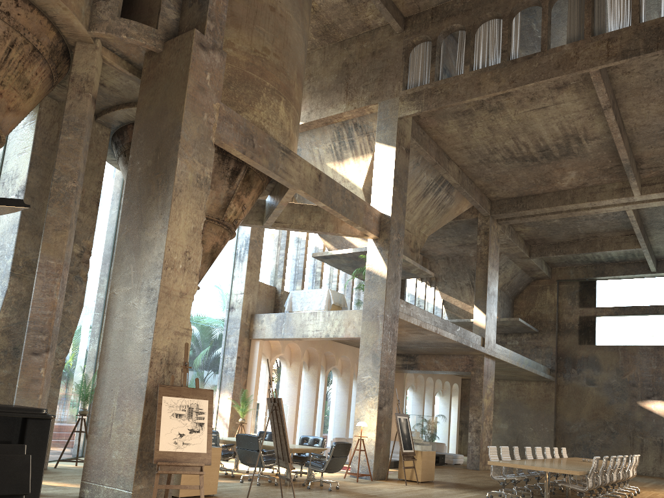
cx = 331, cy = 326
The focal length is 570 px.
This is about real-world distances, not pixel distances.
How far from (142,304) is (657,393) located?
23960mm

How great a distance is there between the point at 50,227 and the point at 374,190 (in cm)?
830

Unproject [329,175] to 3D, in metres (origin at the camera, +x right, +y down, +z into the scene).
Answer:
(-0.07, -4.40, 16.66)

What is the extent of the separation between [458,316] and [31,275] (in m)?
21.1

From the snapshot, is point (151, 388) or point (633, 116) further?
point (633, 116)

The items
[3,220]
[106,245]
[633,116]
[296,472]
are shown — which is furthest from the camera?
[106,245]

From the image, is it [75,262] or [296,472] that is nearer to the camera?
[75,262]

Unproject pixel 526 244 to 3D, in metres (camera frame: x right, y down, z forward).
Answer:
(8.26, -3.48, 24.22)

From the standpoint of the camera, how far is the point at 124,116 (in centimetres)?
1026

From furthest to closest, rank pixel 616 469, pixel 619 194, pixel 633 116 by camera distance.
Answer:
pixel 619 194 > pixel 633 116 > pixel 616 469

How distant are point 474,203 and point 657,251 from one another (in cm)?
1016

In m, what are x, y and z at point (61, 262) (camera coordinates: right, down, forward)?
(-3.67, -0.86, 7.74)

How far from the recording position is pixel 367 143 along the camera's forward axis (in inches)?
614

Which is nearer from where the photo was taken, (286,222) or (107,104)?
(107,104)

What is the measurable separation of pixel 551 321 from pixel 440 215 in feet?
35.8

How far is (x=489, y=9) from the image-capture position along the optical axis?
13.3 m

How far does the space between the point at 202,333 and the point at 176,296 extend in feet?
168

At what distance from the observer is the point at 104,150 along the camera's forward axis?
10.7 m

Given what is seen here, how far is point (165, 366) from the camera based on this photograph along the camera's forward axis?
7367 mm

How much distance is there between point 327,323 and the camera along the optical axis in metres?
14.7

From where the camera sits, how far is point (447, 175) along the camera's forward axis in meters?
17.3

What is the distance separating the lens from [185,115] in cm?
774

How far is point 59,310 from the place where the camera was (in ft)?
25.6
